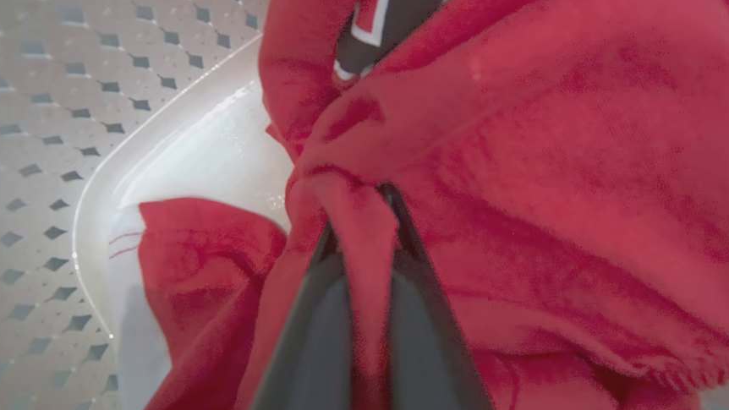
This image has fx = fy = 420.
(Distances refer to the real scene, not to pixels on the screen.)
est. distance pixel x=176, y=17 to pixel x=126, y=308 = 113 millimeters
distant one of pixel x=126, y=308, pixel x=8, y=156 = Pixel x=126, y=308
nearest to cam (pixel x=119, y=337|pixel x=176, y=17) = Pixel x=176, y=17
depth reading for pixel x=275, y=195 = 179 millimeters
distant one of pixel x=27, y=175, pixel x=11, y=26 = Pixel x=27, y=175
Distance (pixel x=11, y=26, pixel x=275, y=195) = 105 millimeters
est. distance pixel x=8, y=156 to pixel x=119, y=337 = 80 millimeters
